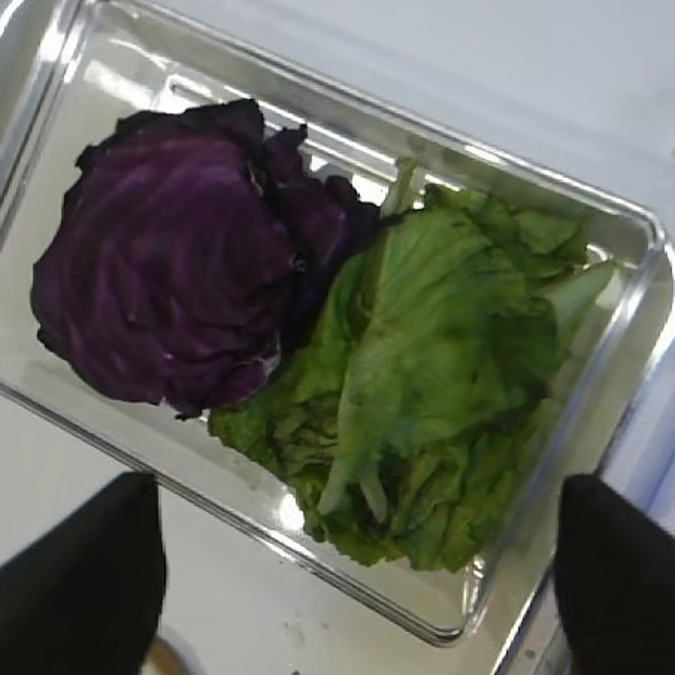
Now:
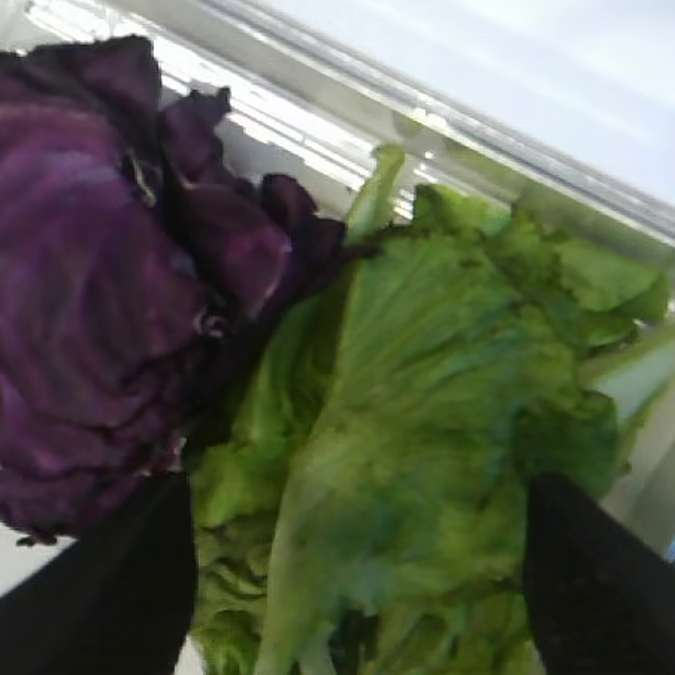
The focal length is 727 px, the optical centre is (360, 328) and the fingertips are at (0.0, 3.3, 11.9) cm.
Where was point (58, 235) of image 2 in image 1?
[206, 213]
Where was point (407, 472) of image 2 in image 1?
[424, 360]
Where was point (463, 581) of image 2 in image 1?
[464, 428]
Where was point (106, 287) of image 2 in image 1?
[236, 242]
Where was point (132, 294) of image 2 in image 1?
[251, 246]
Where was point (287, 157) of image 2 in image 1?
[341, 171]
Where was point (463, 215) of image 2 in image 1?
[455, 200]
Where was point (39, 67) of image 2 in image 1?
[189, 120]
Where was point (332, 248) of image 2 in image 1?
[372, 221]
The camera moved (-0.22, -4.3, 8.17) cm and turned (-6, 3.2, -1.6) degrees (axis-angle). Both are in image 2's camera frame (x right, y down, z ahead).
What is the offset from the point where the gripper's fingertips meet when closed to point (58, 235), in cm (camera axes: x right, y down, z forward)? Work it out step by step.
In image 1: (206, 213)
Lens distortion: small
With the camera's turn undone = (206, 213) rotated by (6, -3.2, 1.6) degrees = (163, 126)
Disparity in y = 126 − 235 = -109 px
Pixels from centre = 126 − 328 = -202 px
Depth = (focal length × move down − pixels from centre × move ahead) / disparity = (727 × (-4.3) − (-202) × 8.17) / (-109) = (-3126.1 − (-1650.34)) / (-109) = -1475.76 / (-109) = 13.5 cm
Right of the camera = (x − centre x) × depth / focal length = (58 − 360) × 13.5 / 727 = -5.6 cm
Down from the camera = (y − centre y) × depth / focal length = (235 − 328) × 13.5 / 727 = -1.7 cm
From the fingertips = (right, down, depth) − fingertips = (-5.6, -1.7, 13.5) − (0.0, 3.3, 11.9) = (-5.6, -5.0, 1.6) cm
Would closing now pinch that exact spot? no
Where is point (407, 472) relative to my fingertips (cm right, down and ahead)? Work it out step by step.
In image 1: (424, 360)
Lens distortion: small
With the camera's turn undone = (424, 360) rotated by (6, -3.2, 1.6) degrees = (383, 285)
Disparity in y = 285 − 472 = -187 px
Pixels from centre = 285 − 328 = -43 px
Depth = (focal length × move down − pixels from centre × move ahead) / disparity = (727 × (-4.3) − (-43) × 8.17) / (-187) = (-3126.1 − (-351.31)) / (-187) = -2774.79 / (-187) = 14.8 cm
Right of the camera = (x − centre x) × depth / focal length = (407 − 360) × 14.8 / 727 = 1.0 cm
Down from the camera = (y − centre y) × depth / focal length = (472 − 328) × 14.8 / 727 = 2.9 cm
From the fingertips = (right, down, depth) − fingertips = (1.0, 2.9, 14.8) − (0.0, 3.3, 11.9) = (1.0, -0.4, 2.9) cm
Would closing now pinch that exact spot? no
